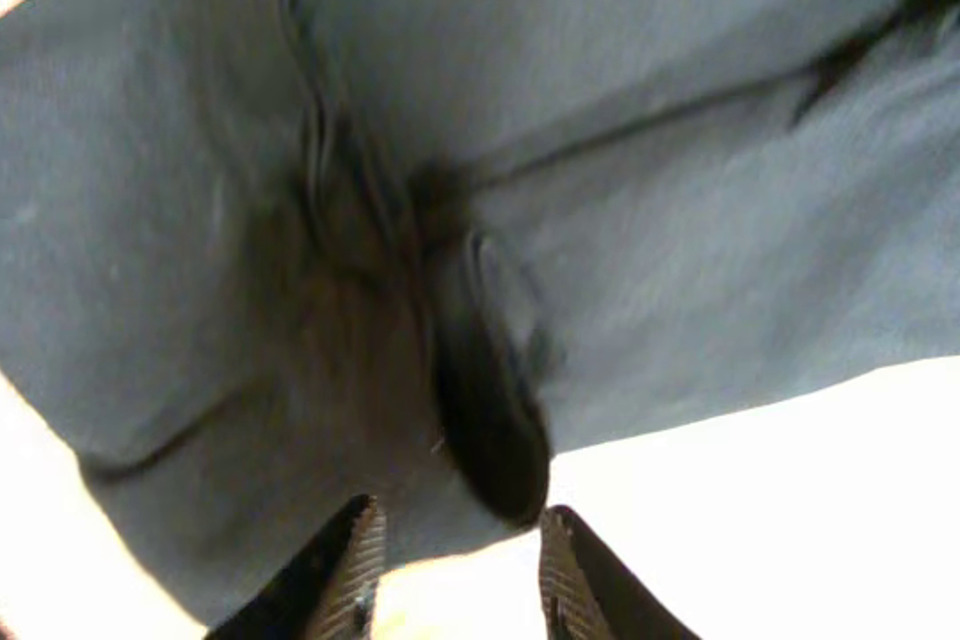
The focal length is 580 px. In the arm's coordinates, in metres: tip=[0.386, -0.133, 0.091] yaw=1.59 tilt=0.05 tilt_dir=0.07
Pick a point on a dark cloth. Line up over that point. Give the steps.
Dark cloth: at (740, 162)
Where the gripper would land: (461, 290)
Gap right in the image: about 0.079 m
Gap up in the image: about 0.036 m
Image right, in the arm's axes = (cos(yaw), sin(yaw)) = (cos(1.59), sin(1.59)) = (-0.019, 1.000)
Image up, in the arm's axes = (-sin(yaw), cos(yaw)) = (-1.000, -0.019)
Move = gap right * image right + gap up * image up = 0.079 * (-0.019, 1.000) + 0.036 * (-1.000, -0.019) = (-0.038, 0.078) m
Goal = tip + move = (0.386, -0.133) + (-0.038, 0.078) = (0.348, -0.055) m
Length of the move = sqrt((-0.038)^2 + 0.078^2) = 0.087 m
Lined up before moving (within 0.02 m)? 0.087 >= 0.02, so no
